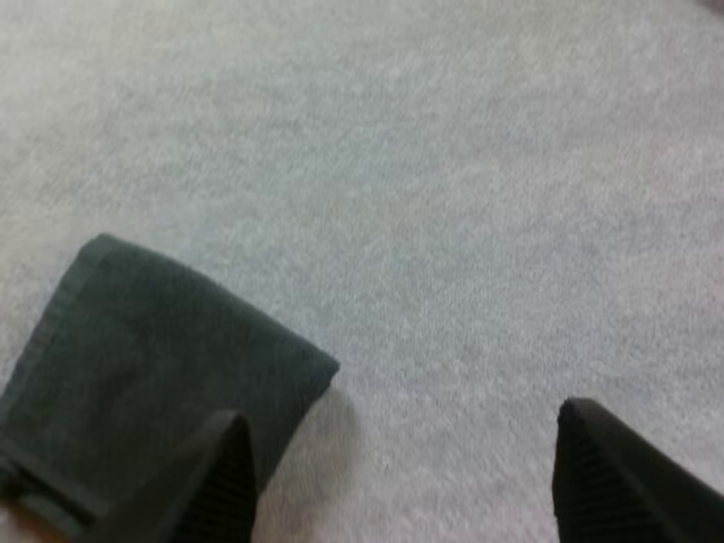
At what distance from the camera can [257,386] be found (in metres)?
0.362

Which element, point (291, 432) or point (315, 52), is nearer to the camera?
point (291, 432)

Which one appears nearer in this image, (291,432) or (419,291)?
(291,432)

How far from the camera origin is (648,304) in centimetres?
42.7

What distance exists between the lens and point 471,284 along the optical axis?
0.426 m

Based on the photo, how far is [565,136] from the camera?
47.2cm

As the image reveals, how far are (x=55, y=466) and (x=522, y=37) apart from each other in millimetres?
410

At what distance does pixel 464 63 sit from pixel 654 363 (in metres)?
0.242

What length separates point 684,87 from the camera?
493 mm

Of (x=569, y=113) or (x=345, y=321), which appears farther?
(x=569, y=113)

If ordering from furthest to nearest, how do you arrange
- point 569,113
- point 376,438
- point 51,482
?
1. point 569,113
2. point 376,438
3. point 51,482

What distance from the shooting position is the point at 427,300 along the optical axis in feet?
1.379

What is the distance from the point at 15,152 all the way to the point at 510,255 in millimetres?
322

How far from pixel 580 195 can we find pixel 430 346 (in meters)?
0.147

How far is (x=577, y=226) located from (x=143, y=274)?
0.268m

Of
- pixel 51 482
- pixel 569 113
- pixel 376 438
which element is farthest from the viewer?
pixel 569 113

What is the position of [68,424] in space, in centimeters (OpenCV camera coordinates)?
(-15.7, 7.2, 35.4)

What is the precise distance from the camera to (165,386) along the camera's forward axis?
362 millimetres

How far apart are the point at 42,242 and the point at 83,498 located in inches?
6.46

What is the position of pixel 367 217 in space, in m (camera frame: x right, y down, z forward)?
(-0.006, -0.042, 0.440)

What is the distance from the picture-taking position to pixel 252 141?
0.457 m

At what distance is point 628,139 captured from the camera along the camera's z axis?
1.553ft

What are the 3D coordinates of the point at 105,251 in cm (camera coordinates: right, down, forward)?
(-15.0, -1.8, 38.4)
